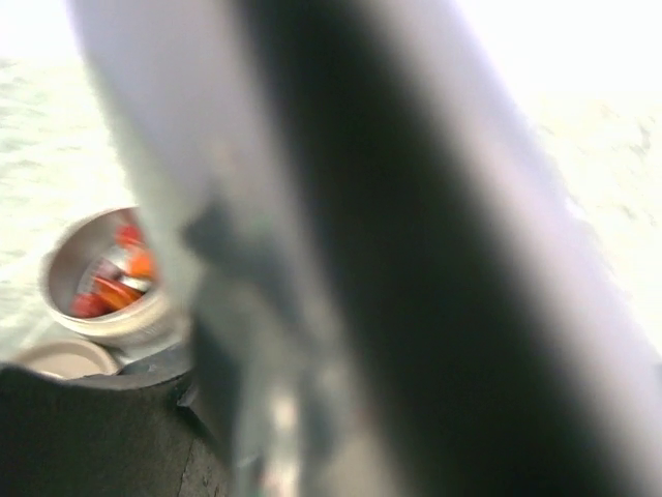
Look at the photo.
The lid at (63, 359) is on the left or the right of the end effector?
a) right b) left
b
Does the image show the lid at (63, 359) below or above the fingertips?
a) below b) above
a
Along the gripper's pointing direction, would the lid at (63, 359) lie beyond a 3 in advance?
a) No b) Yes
a
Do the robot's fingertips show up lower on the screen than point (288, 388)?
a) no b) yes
a
